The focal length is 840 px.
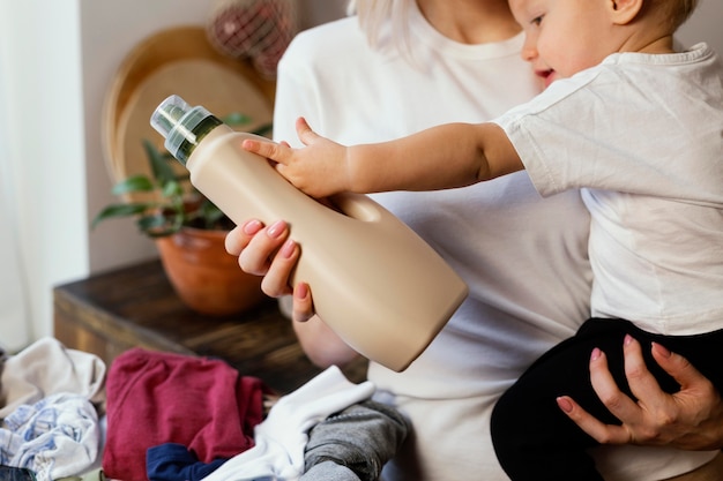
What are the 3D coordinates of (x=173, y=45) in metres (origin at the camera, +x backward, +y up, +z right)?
(-1.72, 0.40, -0.39)

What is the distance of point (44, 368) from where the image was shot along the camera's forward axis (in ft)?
2.90

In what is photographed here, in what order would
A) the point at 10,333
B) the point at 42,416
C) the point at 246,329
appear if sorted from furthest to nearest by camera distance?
the point at 10,333 → the point at 246,329 → the point at 42,416

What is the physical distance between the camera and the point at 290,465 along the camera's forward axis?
2.40ft

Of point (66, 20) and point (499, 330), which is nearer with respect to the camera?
point (499, 330)

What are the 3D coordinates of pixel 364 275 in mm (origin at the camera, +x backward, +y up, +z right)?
(-627, -26, 2)

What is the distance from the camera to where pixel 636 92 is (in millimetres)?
692

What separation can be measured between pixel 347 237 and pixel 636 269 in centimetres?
28

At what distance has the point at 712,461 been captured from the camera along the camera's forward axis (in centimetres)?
85

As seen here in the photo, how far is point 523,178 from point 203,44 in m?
1.12

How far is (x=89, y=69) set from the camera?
1.62m

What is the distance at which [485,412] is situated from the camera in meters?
0.85

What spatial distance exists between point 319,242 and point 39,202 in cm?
135

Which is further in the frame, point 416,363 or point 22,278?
point 22,278

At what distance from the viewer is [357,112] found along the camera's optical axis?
88 centimetres

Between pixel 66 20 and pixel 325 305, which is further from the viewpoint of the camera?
pixel 66 20

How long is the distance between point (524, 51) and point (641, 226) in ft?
0.73

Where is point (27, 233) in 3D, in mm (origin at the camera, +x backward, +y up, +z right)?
(-1862, 15, -745)

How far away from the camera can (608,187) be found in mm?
697

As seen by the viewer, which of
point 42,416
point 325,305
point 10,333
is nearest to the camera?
point 325,305

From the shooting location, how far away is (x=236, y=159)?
0.64 metres

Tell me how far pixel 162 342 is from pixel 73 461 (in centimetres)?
61

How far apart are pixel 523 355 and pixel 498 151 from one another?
28cm
